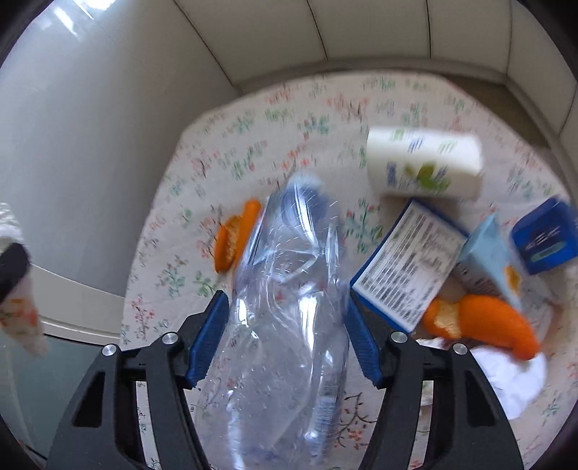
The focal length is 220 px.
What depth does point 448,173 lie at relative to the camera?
103mm

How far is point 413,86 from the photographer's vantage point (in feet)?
0.690

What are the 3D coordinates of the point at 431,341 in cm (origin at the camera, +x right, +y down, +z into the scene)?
(9.9, 6.8, 11.4)

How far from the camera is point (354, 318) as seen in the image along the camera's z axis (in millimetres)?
90

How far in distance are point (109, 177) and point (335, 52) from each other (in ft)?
2.636

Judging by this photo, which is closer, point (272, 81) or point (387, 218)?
point (387, 218)

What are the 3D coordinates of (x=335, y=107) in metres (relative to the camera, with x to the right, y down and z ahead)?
(0.060, -0.157, 0.228)

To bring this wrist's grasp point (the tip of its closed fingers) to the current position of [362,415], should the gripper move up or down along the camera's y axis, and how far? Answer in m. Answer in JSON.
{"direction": "down", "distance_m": 0.095}

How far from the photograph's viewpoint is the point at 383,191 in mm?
150

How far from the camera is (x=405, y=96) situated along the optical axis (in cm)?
20.7

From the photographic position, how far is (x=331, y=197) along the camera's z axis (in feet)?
0.637

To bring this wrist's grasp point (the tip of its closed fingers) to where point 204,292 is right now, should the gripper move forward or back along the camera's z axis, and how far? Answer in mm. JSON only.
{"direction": "forward", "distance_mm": 78}

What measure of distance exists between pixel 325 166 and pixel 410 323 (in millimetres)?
156

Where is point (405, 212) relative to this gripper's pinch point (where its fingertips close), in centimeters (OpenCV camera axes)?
(9.0, -5.7, 2.1)

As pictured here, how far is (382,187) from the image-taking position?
5.75 inches

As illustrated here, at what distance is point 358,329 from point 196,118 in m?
0.711

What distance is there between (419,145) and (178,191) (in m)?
0.283

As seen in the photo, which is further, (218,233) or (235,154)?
(235,154)

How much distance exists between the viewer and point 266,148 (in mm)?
238

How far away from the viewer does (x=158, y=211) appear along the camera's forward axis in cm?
28.5

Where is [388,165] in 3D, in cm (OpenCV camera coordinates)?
(6.9, -4.9, 13.0)

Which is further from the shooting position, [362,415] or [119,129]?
[119,129]

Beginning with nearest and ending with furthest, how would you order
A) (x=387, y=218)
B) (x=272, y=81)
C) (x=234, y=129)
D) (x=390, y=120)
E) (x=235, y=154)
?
(x=387, y=218) < (x=390, y=120) < (x=235, y=154) < (x=234, y=129) < (x=272, y=81)

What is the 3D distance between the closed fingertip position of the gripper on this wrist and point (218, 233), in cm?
10.8

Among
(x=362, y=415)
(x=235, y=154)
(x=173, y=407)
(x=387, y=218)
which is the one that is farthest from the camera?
(x=235, y=154)

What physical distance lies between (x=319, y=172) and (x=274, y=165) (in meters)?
0.050

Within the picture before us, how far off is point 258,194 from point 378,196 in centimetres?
11.5
